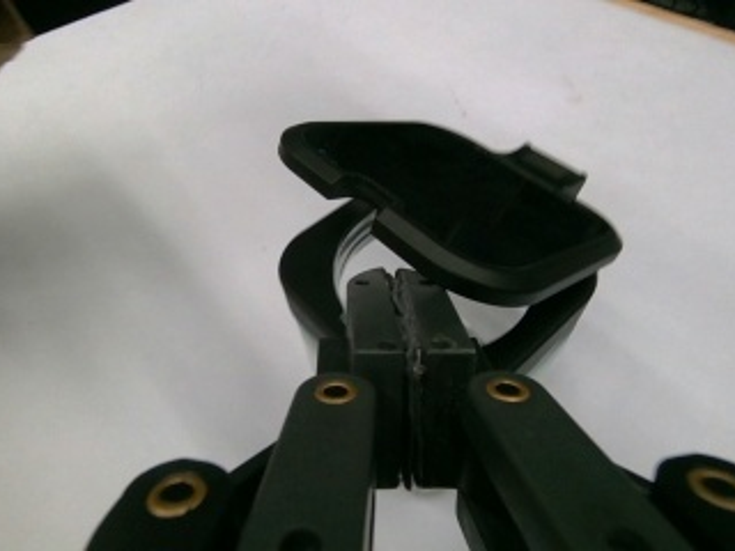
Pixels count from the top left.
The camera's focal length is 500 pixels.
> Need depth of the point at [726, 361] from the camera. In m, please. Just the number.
0.210
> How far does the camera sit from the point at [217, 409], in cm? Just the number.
20.7
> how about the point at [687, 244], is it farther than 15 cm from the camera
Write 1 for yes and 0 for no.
1
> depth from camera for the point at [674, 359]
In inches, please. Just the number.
8.3
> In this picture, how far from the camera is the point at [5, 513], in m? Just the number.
0.184
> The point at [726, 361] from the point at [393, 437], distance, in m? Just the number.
0.196
